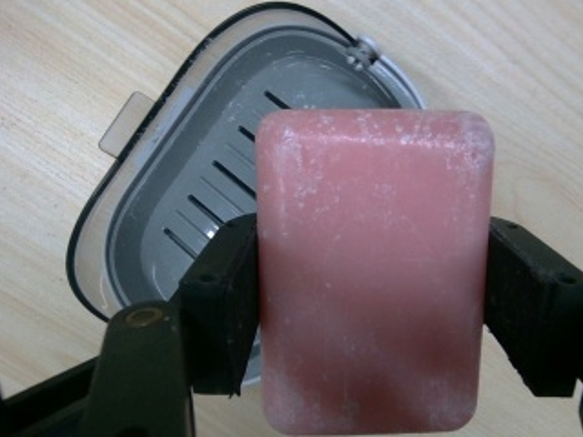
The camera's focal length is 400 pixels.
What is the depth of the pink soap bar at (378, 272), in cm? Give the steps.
True span ≈ 4.6 cm
Edge pixels: (261, 272), (483, 272)
Apparent span = 483 - 261 = 222 px
Distance from the camera = focal length × true span / apparent span = 400 × 4.6 / 222 = 8.3 cm
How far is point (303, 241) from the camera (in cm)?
7.9
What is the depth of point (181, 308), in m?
0.069
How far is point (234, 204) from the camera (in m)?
0.154
